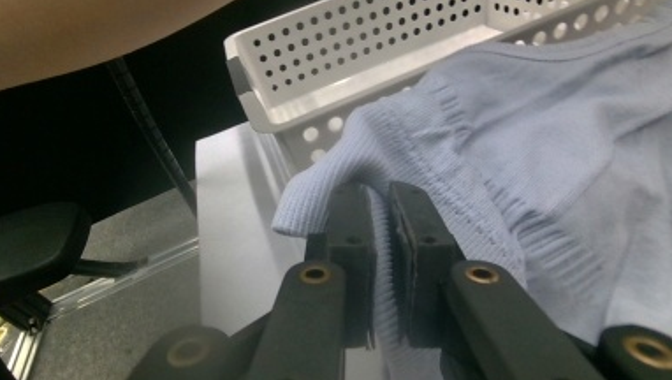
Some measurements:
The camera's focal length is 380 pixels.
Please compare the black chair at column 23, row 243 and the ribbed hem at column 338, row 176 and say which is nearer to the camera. Pretty sure it's the ribbed hem.
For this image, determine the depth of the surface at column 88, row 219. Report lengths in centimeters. 30.7 cm.
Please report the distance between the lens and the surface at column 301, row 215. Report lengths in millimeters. Roughly 107 mm.
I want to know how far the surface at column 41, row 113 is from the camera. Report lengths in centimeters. Roughly 116.8 cm.
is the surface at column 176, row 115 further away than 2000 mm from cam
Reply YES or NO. NO
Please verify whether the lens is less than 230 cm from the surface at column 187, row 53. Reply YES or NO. YES
